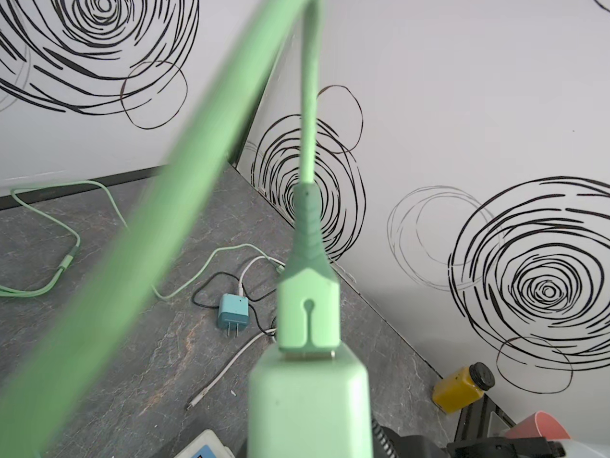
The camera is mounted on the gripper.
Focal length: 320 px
(1) Using the plug seen at x=309, y=437 as the anchor, say whether the yellow bottle seen at x=461, y=390 is right or left of it in the image.
Solution: Right
(2) Look at the plug seen at x=309, y=437. Is the yellow bottle seen at x=461, y=390 farther from the camera than that, or closer?
Solution: Farther
